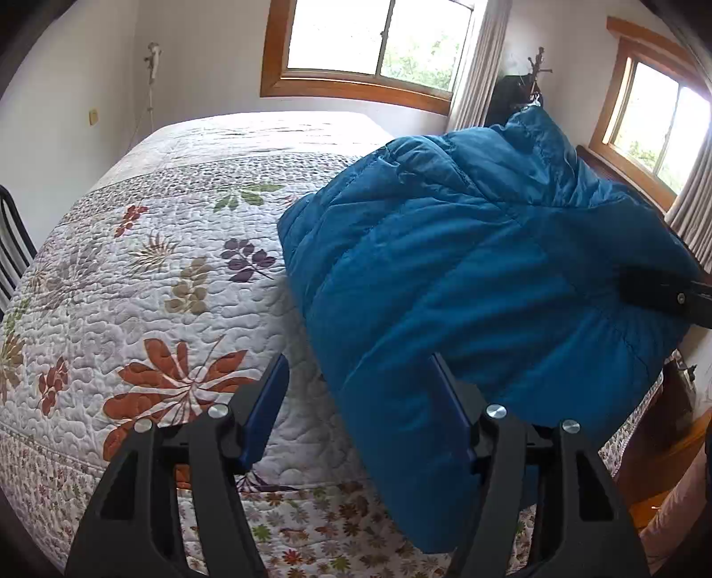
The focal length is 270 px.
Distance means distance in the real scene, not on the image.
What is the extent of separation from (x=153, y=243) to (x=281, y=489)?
0.374 metres

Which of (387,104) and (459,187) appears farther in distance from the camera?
(387,104)

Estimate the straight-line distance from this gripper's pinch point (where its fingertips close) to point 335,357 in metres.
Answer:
0.038

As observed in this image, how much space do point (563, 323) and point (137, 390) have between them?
1.087 feet

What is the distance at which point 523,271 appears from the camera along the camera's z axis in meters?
0.119

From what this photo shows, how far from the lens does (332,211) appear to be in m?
0.212

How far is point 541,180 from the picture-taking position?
4.92 inches

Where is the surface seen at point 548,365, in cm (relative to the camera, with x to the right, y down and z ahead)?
(8.7, 3.3, 10.0)

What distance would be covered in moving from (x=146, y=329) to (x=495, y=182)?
34.7 centimetres

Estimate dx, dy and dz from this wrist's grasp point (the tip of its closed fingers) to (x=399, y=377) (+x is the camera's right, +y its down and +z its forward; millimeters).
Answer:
(21, 8, 2)

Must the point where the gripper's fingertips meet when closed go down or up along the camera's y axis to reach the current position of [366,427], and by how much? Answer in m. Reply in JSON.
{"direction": "down", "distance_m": 0.041}

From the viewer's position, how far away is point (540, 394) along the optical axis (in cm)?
9.7

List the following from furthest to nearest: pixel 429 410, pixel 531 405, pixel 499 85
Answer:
pixel 499 85 > pixel 429 410 > pixel 531 405

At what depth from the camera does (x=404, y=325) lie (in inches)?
5.52

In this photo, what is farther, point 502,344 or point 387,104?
point 387,104

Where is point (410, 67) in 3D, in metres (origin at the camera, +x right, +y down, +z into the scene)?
(0.410, -1.757, 1.567)

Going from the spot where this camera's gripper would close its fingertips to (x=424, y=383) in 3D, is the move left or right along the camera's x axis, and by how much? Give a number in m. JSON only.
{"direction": "right", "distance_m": 0.033}

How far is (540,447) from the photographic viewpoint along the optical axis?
0.199 ft

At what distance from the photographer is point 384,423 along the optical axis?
0.132m

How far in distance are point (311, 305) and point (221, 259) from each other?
19.6 centimetres

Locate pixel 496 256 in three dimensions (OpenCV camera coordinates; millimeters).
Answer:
(72, -19, 128)

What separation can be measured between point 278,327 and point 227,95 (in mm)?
1881

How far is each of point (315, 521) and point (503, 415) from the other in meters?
0.172

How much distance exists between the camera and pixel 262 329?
264 millimetres

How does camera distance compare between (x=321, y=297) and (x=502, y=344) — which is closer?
(x=502, y=344)

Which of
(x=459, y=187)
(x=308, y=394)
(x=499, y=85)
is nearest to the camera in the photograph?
(x=459, y=187)
